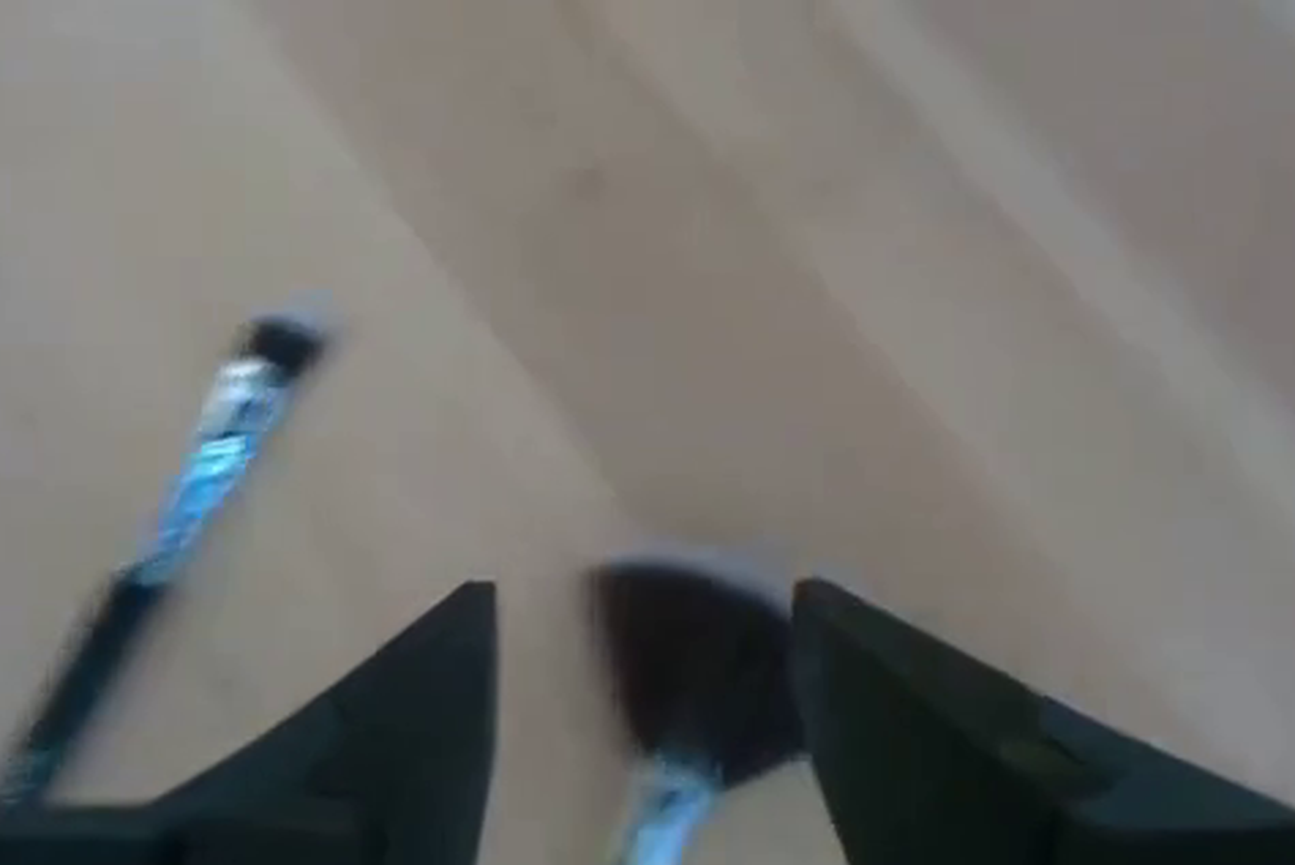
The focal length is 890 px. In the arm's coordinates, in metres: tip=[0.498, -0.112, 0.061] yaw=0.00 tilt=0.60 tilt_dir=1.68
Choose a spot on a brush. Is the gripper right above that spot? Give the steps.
Brush: at (693, 623)
Where the gripper would land: (630, 657)
Offset right in the image ≈ 0.012 m
Offset up in the image ≈ 0.006 m
Image right, in the arm's axes = (cos(yaw), sin(yaw)) = (cos(0.00), sin(0.00)) = (1.000, 0.000)
Image up, in the arm's axes = (-sin(yaw), cos(yaw)) = (0.000, 1.000)
Move = offset right × image right + offset up × image up = 0.012 × (1.000, 0.000) + 0.006 × (0.000, 1.000) = (0.012, 0.006) m
New position = tip + move = (0.498, -0.112) + (0.012, 0.006) = (0.510, -0.106) m
Length of the move = √(0.012² + 0.006²) = 0.013 m
Lined up (within 0.02 m)? 0.013 < 0.02, so yes
